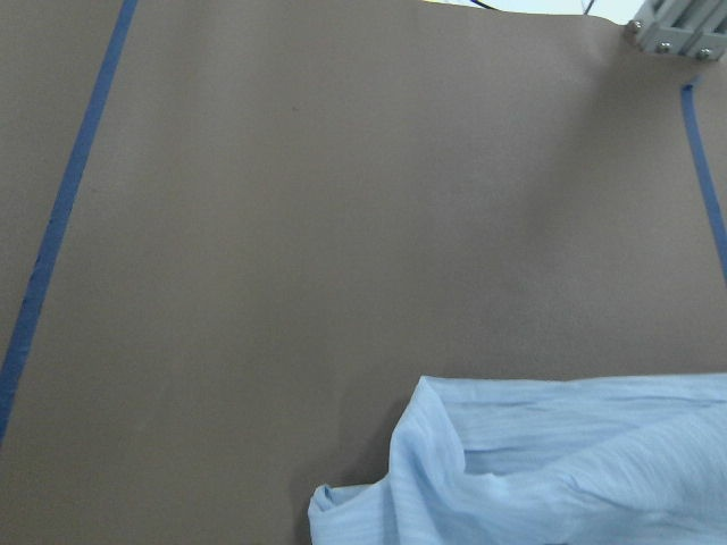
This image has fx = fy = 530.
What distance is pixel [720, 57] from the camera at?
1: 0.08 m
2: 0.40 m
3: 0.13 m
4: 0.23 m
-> 2
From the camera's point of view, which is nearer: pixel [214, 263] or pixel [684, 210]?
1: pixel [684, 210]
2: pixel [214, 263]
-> 2
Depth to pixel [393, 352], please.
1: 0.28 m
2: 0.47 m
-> 1
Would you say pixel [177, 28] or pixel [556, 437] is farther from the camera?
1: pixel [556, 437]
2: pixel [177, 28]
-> 2
